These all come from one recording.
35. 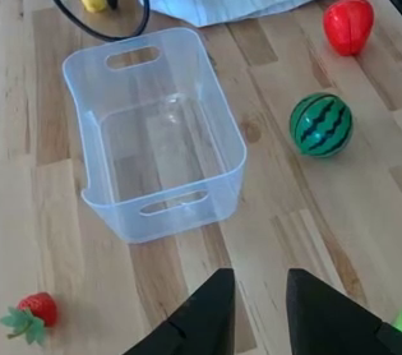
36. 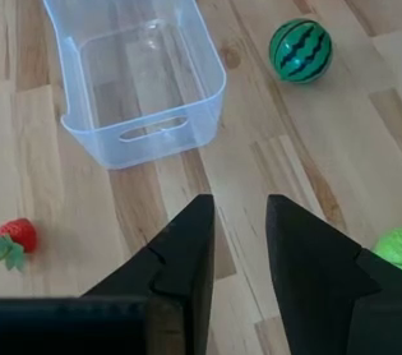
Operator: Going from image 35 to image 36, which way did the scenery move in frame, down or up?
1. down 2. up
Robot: 2. up
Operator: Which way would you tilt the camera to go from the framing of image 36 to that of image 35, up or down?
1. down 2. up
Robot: 2. up
